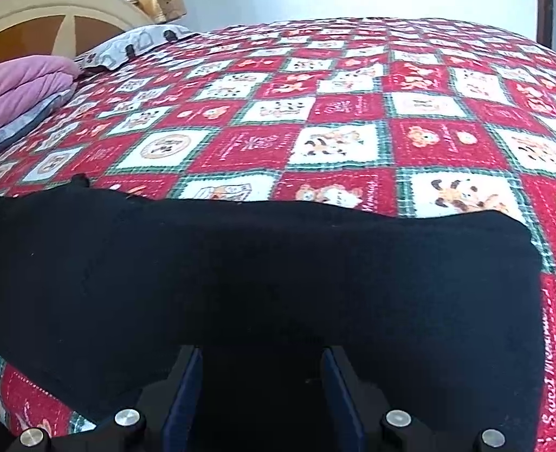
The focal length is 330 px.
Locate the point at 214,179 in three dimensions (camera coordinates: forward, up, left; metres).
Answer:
(0.264, 0.038, 0.050)

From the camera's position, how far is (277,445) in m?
0.11

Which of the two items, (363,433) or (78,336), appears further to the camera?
(78,336)

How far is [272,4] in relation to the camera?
1.97 metres

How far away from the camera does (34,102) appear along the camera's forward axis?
0.65m

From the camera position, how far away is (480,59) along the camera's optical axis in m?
0.50

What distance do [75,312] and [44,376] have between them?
0.05m

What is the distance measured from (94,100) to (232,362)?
29.43 inches

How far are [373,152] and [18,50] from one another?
1342 mm

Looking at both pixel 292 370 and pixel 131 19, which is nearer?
pixel 292 370

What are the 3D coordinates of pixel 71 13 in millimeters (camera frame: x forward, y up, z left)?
(1027, 968, 859)

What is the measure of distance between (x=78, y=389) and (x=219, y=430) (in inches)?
3.45

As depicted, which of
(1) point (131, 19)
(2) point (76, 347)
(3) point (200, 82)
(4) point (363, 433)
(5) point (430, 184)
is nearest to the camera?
(4) point (363, 433)

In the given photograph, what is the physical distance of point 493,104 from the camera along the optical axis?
0.32 meters

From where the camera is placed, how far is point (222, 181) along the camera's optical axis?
10.20 inches

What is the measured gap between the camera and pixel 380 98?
35.9cm

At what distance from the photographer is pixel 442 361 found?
10.7 cm

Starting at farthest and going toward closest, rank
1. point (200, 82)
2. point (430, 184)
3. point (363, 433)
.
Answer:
point (200, 82)
point (430, 184)
point (363, 433)

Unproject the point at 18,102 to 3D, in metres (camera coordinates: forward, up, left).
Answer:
(0.602, 0.335, 0.629)

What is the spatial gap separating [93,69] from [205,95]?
2.724 feet

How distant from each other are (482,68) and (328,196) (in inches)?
18.72

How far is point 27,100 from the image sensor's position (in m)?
0.63

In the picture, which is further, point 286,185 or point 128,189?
point 128,189
